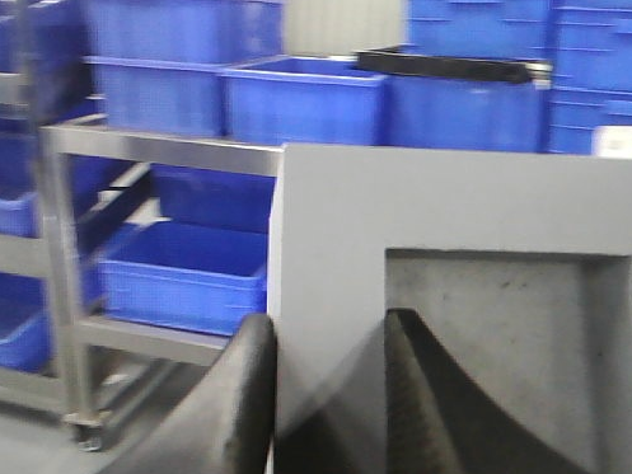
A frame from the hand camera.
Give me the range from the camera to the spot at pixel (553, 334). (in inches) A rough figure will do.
It's 5 in away.
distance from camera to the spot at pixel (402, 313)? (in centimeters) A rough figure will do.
That's 12 cm.
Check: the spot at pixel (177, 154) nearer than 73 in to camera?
yes
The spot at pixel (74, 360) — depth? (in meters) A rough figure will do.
Around 1.66 m.
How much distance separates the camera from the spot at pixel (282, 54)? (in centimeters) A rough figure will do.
Roughly 176 cm from the viewpoint.
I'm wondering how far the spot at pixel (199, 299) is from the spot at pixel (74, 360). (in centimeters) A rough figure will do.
It's about 39 cm.
